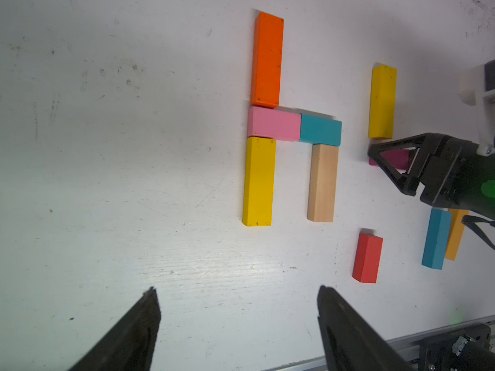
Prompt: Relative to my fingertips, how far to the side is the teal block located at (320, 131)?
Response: Compared with the fingertips, the teal block located at (320, 131) sits off to the side by 9.1cm right.

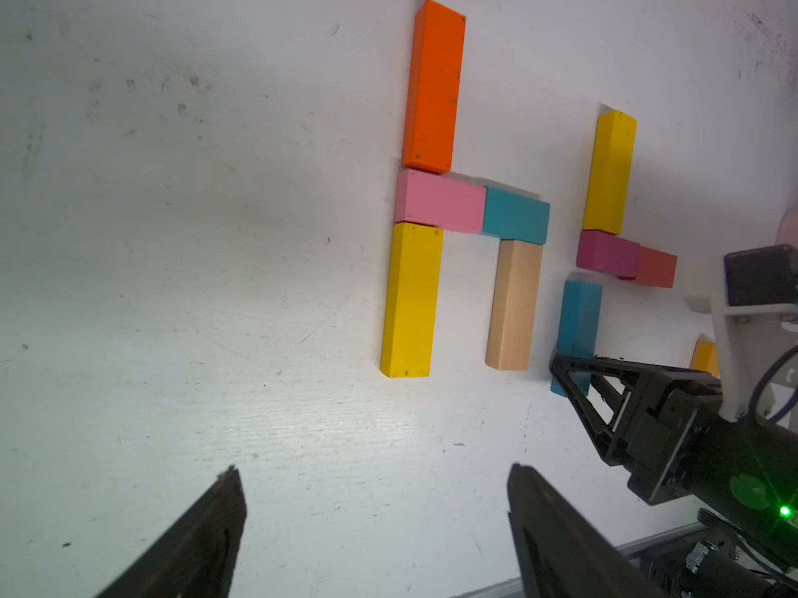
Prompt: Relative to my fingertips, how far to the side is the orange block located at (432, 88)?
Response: Compared with the fingertips, the orange block located at (432, 88) sits off to the side by 2.9cm right.

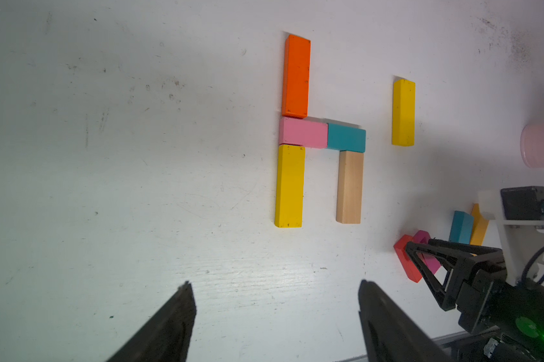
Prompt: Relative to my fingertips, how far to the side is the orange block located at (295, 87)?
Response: Compared with the fingertips, the orange block located at (295, 87) sits off to the side by 1.7cm right.

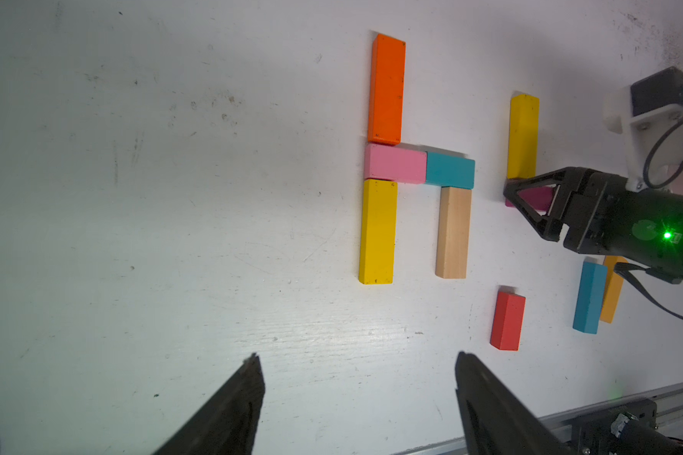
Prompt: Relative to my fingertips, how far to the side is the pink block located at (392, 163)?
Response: Compared with the fingertips, the pink block located at (392, 163) sits off to the side by 2.5cm right.

